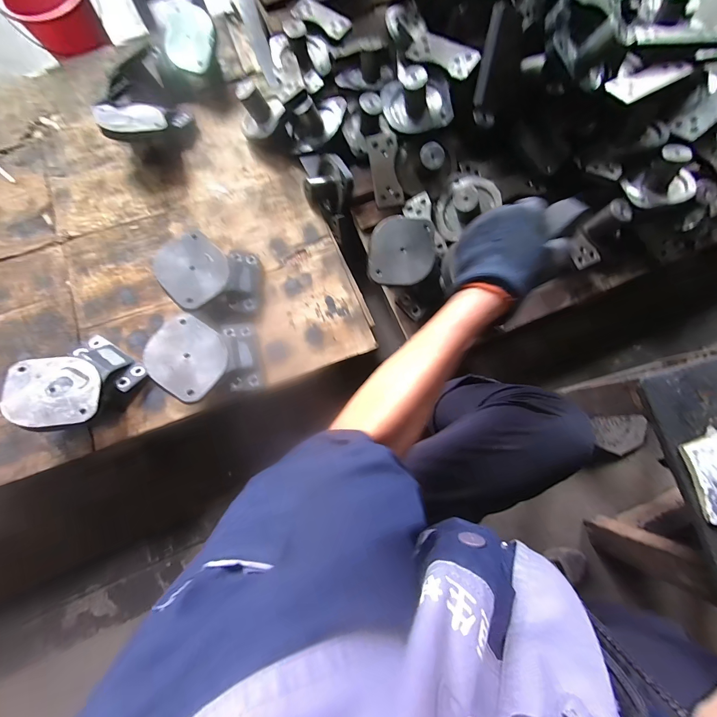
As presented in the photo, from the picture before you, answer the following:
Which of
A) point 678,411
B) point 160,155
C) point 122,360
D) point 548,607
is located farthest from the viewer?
point 160,155

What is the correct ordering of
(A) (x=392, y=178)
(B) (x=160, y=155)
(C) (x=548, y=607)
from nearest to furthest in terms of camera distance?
(C) (x=548, y=607) < (A) (x=392, y=178) < (B) (x=160, y=155)

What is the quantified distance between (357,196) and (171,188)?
45.6cm

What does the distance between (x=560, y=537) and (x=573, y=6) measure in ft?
3.601

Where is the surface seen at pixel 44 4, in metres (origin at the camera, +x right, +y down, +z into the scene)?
(-0.801, -0.904, 0.824)

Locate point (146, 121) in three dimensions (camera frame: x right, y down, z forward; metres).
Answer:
(-0.486, -0.543, 0.740)

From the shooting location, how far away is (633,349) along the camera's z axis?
0.874 metres

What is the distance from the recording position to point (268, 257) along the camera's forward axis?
2.478 feet

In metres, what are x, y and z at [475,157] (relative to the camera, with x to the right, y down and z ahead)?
(0.275, -0.471, 0.755)

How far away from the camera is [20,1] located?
816mm

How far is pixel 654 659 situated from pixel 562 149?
91.1 cm

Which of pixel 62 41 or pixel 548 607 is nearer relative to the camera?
pixel 548 607

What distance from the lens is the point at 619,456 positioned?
0.793 metres

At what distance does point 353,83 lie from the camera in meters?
0.804

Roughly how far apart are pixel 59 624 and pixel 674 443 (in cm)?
126.5

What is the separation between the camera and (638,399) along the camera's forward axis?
54.7cm

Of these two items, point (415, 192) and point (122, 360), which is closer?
point (122, 360)

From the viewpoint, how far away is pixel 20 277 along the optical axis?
2.340 feet

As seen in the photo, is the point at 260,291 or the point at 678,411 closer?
the point at 678,411

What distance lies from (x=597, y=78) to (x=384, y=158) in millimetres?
453

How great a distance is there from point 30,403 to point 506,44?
3.611 ft

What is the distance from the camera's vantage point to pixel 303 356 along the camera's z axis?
0.702 metres

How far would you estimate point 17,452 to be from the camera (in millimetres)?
611
